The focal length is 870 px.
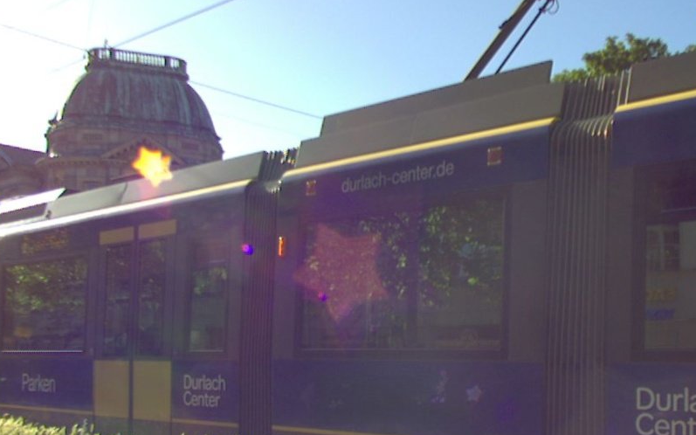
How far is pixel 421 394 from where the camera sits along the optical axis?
6749mm

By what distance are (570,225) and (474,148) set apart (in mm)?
1052

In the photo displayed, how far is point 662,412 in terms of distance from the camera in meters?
5.36

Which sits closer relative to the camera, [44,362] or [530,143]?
[530,143]

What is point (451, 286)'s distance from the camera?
6698mm

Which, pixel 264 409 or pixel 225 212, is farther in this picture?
pixel 225 212

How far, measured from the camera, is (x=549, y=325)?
605 centimetres

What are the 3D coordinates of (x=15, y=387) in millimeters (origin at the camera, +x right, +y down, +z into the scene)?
(-4323, 2166, 11433)

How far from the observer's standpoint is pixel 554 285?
6.07m

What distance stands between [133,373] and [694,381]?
634 cm

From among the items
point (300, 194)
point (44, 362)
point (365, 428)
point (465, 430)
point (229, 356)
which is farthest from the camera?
point (44, 362)

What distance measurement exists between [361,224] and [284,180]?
274 cm

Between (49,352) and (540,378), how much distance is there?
23.3 feet

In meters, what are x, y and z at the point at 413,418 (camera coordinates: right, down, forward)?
(0.52, 1.54, 6.77)

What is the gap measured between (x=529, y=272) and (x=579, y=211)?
1.84 feet

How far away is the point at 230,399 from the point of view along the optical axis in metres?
8.53

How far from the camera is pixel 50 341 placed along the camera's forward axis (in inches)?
435

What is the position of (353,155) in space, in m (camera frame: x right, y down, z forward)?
(0.06, -0.50, 7.64)

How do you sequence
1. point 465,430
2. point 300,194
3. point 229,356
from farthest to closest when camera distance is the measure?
point 229,356 > point 300,194 > point 465,430

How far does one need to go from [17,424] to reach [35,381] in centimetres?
94

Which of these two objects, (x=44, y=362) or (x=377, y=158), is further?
(x=44, y=362)

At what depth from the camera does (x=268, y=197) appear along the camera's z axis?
27.4 feet

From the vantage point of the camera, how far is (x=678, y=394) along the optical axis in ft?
17.4
